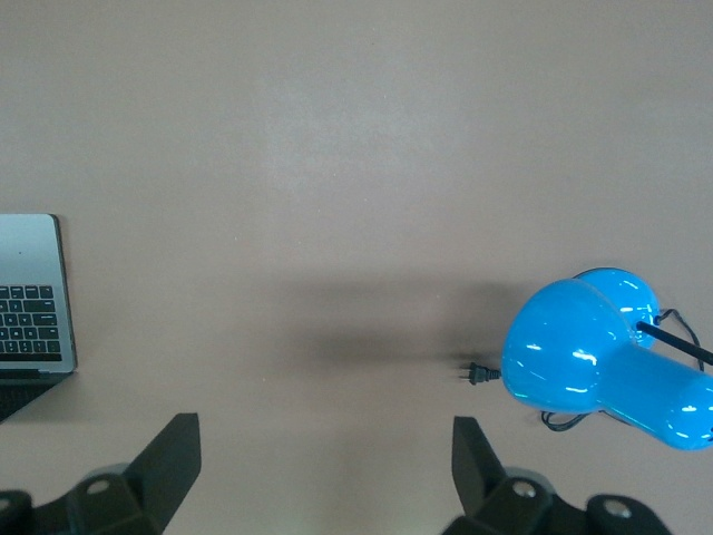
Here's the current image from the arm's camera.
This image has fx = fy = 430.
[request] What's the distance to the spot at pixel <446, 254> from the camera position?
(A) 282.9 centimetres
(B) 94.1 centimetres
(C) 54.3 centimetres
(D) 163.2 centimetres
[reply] (C) 54.3 centimetres
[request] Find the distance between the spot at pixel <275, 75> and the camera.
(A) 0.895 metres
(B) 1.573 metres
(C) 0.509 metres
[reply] (C) 0.509 metres
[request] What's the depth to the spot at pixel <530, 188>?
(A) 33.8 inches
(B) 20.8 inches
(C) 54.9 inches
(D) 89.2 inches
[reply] (B) 20.8 inches
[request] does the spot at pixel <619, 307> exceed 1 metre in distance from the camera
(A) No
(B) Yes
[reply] (A) No
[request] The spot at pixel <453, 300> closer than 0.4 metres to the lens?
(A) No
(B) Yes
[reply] (A) No
